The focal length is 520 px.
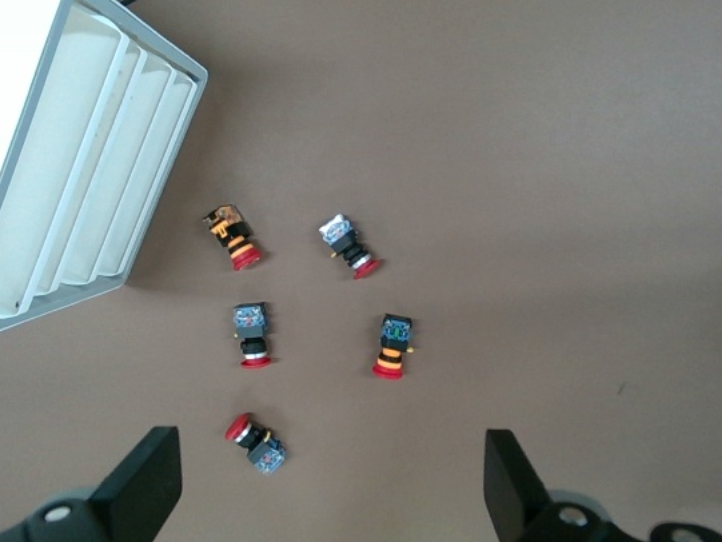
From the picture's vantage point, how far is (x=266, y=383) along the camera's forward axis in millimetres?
669

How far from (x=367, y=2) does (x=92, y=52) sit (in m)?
0.33

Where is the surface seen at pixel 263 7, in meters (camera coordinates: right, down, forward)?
(-0.115, -0.310, 0.601)

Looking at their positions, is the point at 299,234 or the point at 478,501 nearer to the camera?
the point at 299,234

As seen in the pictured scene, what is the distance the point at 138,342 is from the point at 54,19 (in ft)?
1.40

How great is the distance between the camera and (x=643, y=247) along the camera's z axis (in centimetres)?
63.5

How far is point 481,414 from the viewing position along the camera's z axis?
0.67 m

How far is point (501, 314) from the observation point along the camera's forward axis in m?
0.65

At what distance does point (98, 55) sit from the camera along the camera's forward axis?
0.40m

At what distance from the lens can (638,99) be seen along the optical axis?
0.61 m

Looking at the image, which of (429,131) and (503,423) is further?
(503,423)

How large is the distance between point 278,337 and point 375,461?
0.21m

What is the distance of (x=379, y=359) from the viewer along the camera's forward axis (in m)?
0.63

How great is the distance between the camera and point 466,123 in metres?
0.62

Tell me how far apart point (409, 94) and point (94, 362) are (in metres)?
0.52

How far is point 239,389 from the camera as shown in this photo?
0.67 m

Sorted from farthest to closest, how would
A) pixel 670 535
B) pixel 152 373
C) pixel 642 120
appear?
pixel 152 373 → pixel 642 120 → pixel 670 535

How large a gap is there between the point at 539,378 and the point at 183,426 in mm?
467

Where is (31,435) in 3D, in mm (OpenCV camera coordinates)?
(-437, 219, 686)

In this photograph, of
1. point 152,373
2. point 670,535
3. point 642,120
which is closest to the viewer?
point 670,535

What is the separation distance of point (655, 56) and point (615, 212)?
0.19 meters

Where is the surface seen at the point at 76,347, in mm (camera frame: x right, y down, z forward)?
(-367, 99, 667)

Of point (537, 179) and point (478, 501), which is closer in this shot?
point (537, 179)
